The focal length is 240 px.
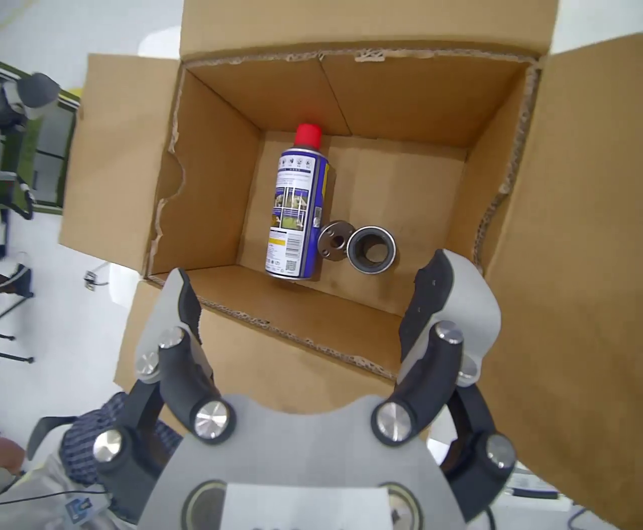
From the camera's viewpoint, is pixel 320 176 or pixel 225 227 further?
pixel 225 227

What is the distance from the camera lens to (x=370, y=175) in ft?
1.042

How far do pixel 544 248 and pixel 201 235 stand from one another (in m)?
0.334

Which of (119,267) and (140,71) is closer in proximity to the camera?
(140,71)

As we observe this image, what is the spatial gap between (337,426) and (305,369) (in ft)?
0.463

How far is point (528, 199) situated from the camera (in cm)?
13.2

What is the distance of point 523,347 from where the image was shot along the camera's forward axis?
4.80 inches

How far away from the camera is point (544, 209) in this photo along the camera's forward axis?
12.4 cm

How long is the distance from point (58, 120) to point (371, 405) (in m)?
1.996

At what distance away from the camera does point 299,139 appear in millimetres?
297

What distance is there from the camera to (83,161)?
252 millimetres

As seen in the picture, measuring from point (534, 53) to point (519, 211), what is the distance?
9.9 centimetres

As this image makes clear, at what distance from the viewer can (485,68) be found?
14.9 cm

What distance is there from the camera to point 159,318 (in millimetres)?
89

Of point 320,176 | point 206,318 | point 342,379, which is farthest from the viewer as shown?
point 320,176

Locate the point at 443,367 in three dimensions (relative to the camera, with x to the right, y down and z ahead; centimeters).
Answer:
(3.7, 3.3, 6.7)

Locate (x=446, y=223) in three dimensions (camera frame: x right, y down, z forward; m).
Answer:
(0.162, -0.038, 0.286)

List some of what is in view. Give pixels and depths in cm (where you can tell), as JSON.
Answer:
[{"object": "box", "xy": [211, 165], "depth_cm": 29.6}, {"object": "metal ring", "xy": [373, 250]}, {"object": "spray can", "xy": [299, 200], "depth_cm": 28.3}]
